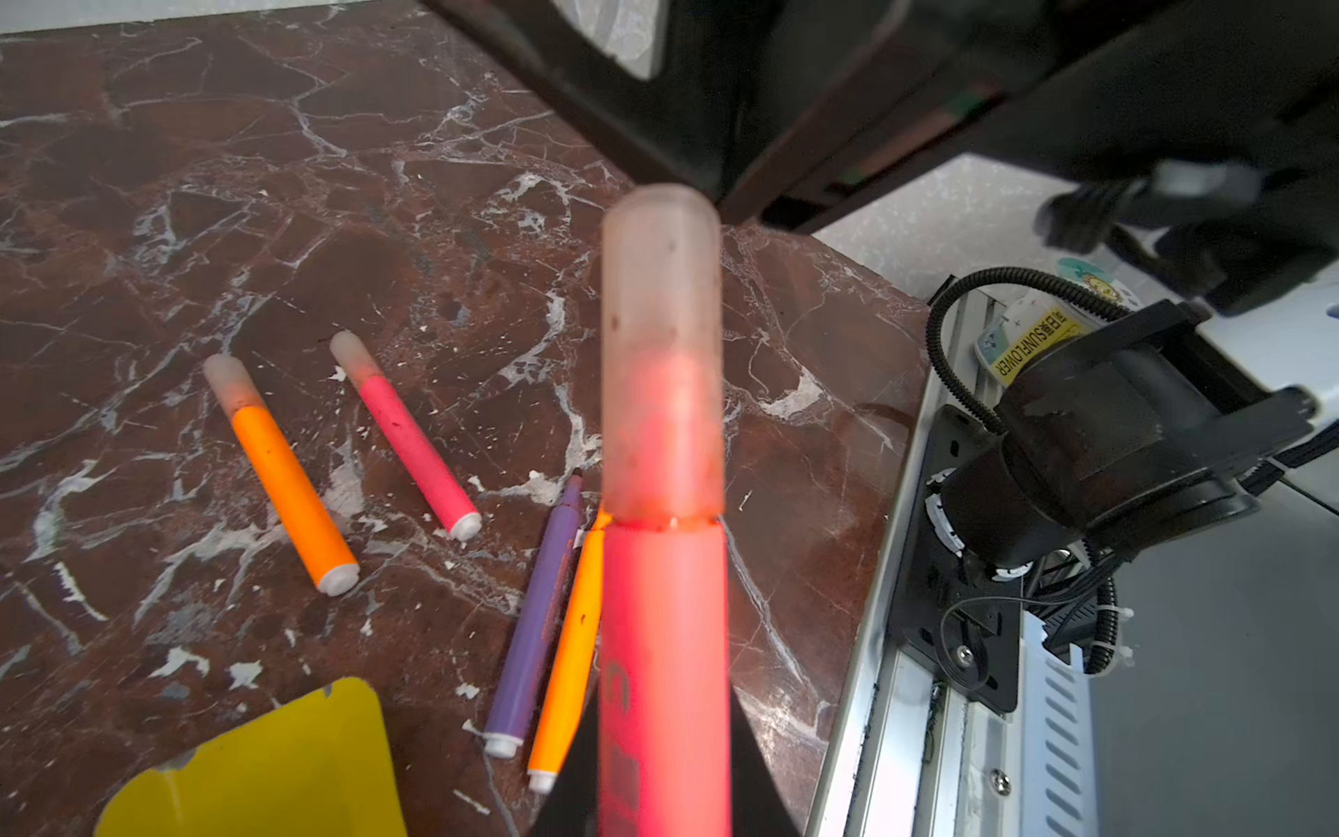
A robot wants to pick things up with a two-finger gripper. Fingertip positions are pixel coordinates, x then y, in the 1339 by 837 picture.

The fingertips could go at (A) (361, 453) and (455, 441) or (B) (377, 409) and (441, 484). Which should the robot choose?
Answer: A

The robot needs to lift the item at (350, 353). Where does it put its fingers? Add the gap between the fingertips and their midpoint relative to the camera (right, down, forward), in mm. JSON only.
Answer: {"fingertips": [[365, 453], [436, 420]], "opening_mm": 36, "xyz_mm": [-139, 10, 247]}

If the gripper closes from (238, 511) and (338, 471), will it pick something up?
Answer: Yes

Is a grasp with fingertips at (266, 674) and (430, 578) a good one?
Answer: No

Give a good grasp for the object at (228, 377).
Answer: [[232, 494], [325, 451]]

